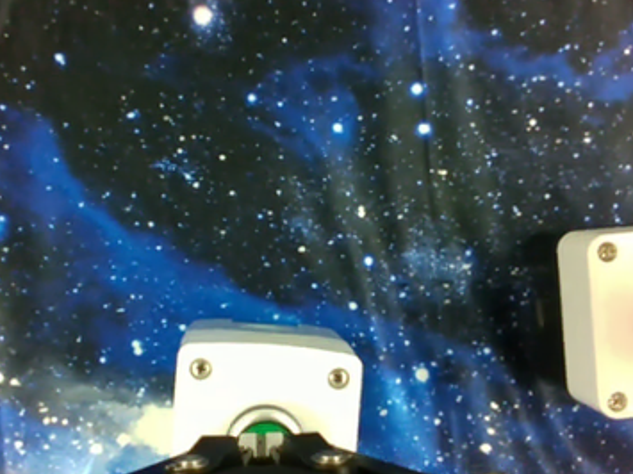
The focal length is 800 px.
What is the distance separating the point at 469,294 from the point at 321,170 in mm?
89

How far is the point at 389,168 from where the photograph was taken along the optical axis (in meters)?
0.371

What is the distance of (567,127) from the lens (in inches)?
14.94

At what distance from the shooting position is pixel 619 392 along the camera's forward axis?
1.046 feet

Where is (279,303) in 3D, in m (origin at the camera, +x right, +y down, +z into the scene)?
(-0.017, 0.031, 0.368)

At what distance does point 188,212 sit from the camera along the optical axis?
1.191ft

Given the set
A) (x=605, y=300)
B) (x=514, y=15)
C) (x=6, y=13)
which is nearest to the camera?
(x=605, y=300)

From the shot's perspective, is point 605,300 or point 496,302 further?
point 496,302

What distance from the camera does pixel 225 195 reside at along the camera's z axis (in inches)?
14.35

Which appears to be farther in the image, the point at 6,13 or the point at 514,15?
the point at 514,15

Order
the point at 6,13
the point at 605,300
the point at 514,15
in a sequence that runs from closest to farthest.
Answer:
1. the point at 605,300
2. the point at 6,13
3. the point at 514,15

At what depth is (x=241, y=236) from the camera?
36.6 centimetres

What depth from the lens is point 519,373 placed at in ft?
1.246

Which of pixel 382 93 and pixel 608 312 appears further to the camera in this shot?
pixel 382 93

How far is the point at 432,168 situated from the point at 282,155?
6.9 cm

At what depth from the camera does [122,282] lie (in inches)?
14.21

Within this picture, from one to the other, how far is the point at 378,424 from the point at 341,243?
86mm

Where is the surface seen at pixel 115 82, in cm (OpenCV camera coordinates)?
(-9.1, -6.9, 35.8)

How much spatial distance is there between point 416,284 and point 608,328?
88mm

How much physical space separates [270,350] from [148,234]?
96 mm

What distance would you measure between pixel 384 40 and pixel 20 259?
0.192 metres

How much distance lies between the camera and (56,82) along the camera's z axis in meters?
0.355

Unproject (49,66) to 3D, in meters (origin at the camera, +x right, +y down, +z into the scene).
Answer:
(-0.119, -0.076, 0.354)
